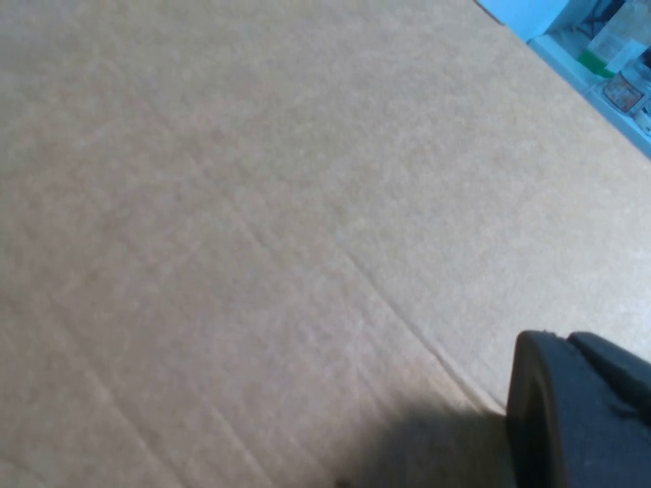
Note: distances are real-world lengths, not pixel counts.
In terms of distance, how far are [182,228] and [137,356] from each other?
0.034 metres

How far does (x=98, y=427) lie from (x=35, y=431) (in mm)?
10

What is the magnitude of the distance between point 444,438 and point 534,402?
0.051m

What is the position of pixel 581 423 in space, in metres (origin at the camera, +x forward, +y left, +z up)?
(0.083, -0.035, -0.023)

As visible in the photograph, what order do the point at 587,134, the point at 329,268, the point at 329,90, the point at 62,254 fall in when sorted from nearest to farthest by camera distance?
the point at 62,254, the point at 329,268, the point at 329,90, the point at 587,134

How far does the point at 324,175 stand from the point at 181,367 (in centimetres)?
7.4

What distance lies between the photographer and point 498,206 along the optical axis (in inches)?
8.10

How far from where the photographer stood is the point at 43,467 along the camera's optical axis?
0.340 ft

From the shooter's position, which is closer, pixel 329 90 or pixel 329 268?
pixel 329 268

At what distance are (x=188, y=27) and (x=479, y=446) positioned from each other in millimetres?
141

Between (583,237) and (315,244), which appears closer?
(315,244)

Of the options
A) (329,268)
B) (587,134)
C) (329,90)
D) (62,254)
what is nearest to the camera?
(62,254)

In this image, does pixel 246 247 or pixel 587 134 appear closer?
pixel 246 247

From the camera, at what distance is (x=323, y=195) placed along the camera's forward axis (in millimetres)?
171

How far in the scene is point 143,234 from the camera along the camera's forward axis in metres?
0.137

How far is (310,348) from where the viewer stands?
0.141m

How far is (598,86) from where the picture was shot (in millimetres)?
1831

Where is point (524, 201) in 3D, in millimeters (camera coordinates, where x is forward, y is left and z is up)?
(214, -71, 17)

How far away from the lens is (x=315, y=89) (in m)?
0.195

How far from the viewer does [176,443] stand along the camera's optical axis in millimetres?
116

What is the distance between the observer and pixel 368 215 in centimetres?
17.5

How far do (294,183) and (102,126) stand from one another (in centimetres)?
5.0

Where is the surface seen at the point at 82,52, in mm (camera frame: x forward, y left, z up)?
(159, 61, 51)
